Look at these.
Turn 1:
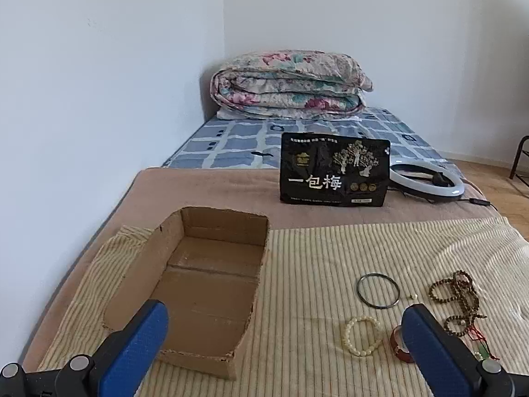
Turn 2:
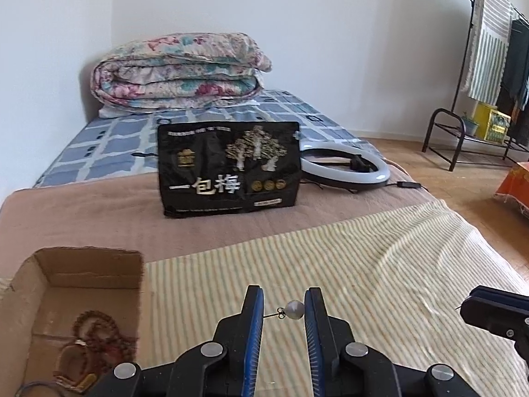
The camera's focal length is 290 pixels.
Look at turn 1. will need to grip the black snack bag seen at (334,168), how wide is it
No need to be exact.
15 cm
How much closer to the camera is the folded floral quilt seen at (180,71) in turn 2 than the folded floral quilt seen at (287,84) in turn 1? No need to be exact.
22 cm
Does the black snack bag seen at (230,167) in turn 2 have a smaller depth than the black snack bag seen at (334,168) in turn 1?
Yes
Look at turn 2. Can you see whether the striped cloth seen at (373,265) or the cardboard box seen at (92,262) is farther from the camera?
The striped cloth
